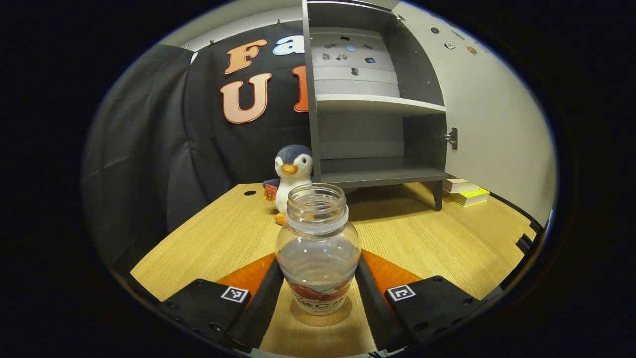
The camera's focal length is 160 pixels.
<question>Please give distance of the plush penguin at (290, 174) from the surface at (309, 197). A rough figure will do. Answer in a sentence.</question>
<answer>The plush penguin at (290, 174) and the surface at (309, 197) are 0.27 m apart.</answer>
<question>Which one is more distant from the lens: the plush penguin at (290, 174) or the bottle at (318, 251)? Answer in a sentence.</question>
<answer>Looking at the plush penguin at (290, 174) and the bottle at (318, 251), the one further back is the plush penguin.</answer>
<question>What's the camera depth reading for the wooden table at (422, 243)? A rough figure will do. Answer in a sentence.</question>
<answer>In this image, the depth of the wooden table at (422, 243) is roughly 0.27 m.</answer>
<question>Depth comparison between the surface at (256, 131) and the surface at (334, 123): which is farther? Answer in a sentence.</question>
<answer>Depth comparison of the surface at (256, 131) and the surface at (334, 123): the farther is the surface at (256, 131).</answer>
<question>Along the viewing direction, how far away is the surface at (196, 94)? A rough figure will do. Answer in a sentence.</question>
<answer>Measured from the camera, the surface at (196, 94) is 0.65 m away.</answer>
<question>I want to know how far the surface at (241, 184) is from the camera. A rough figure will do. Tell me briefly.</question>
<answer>The surface at (241, 184) sits 0.84 m from the camera.</answer>
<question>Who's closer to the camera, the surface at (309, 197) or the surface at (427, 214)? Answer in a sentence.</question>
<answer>Comparing the surface at (309, 197) with the surface at (427, 214), the nearer to the camera is the surface at (309, 197).</answer>
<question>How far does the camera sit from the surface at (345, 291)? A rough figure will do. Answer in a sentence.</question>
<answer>The camera sees the surface at (345, 291) at a depth of 0.12 m.</answer>
